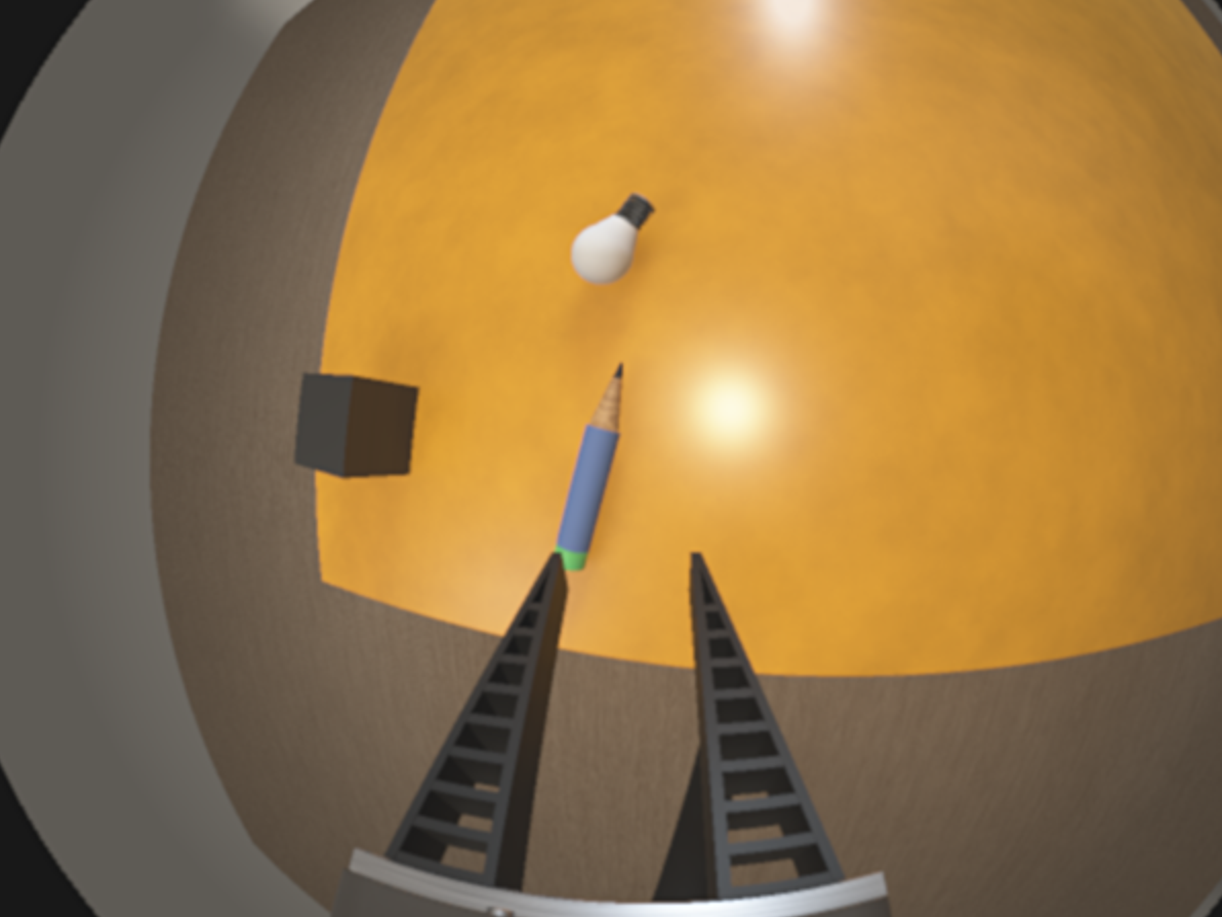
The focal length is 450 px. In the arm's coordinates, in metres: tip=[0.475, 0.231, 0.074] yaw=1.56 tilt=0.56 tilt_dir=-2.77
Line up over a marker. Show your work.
Marker: at (591, 479)
Where the gripper would land: (674, 530)
Error right in the picture ~ -0.037 m
Error up in the picture ~ 0.027 m
Picture right, in the arm's axes = (cos(yaw), sin(yaw)) = (cos(1.56), sin(1.56)) = (0.011, 1.000)
Picture up, in the arm's axes = (-sin(yaw), cos(yaw)) = (-1.000, 0.011)
Move = error right * picture right + error up * picture up = -0.037 * (0.011, 1.000) + 0.027 * (-1.000, 0.011) = (-0.027, -0.037) m
Goal = tip + move = (0.475, 0.231) + (-0.027, -0.037) = (0.448, 0.194) m
Length of the move = sqrt((-0.027)**2 + (-0.037)**2) = 0.046 m
Lined up already (within 0.02 m)? 0.046 >= 0.02, so no
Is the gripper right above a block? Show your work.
Block: at (355, 425)
Where the gripper would land: (674, 530)
Error right in the picture ~ -0.171 m
Error up in the picture ~ 0.055 m
Picture right, in the arm's axes = (cos(yaw), sin(yaw)) = (cos(1.56), sin(1.56)) = (0.011, 1.000)
Picture up, in the arm's axes = (-sin(yaw), cos(yaw)) = (-1.000, 0.011)
Move = error right * picture right + error up * picture up = -0.171 * (0.011, 1.000) + 0.055 * (-1.000, 0.011) = (-0.057, -0.170) m
Goal = tip + move = (0.475, 0.231) + (-0.057, -0.170) = (0.418, 0.061) m
Length of the move = sqrt((-0.057)**2 + (-0.170)**2) = 0.179 m
Lined up (within 0.02 m)? 0.179 >= 0.02, so no
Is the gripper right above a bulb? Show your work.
Bulb: at (612, 243)
Where the gripper would land: (674, 530)
Error right in the picture ~ -0.024 m
Error up in the picture ~ 0.142 m
Picture right, in the arm's axes = (cos(yaw), sin(yaw)) = (cos(1.56), sin(1.56)) = (0.011, 1.000)
Picture up, in the arm's axes = (-sin(yaw), cos(yaw)) = (-1.000, 0.011)
Move = error right * picture right + error up * picture up = -0.024 * (0.011, 1.000) + 0.142 * (-1.000, 0.011) = (-0.142, -0.022) m
Goal = tip + move = (0.475, 0.231) + (-0.142, -0.022) = (0.333, 0.209) m
Length of the move = sqrt((-0.142)**2 + (-0.022)**2) = 0.144 m
Lined up (within 0.02 m)? 0.144 >= 0.02, so no
